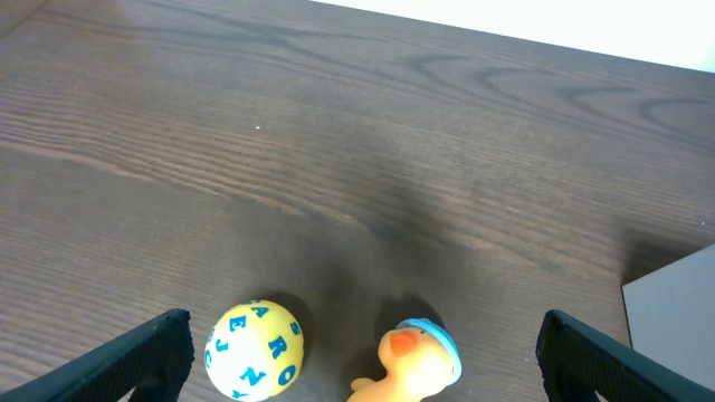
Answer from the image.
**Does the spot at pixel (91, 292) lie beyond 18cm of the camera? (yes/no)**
yes

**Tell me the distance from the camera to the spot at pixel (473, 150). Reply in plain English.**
That's 40cm.

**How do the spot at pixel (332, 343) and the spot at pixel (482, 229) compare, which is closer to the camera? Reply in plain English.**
Looks like the spot at pixel (332, 343).

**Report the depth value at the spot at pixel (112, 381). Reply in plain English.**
Roughly 7cm from the viewpoint.

